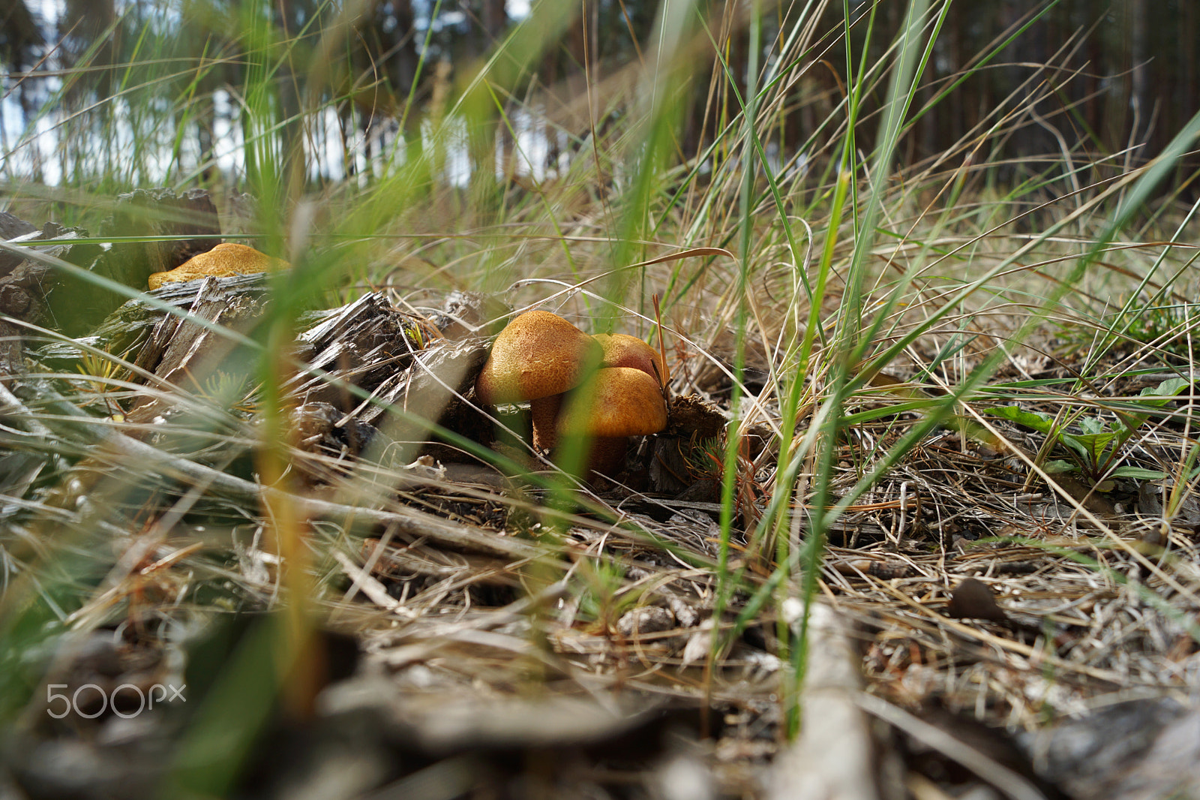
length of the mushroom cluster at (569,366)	2.4 inches
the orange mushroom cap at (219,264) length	2.1 inches
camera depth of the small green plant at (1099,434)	9.6 inches
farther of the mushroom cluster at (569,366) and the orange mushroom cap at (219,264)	The orange mushroom cap
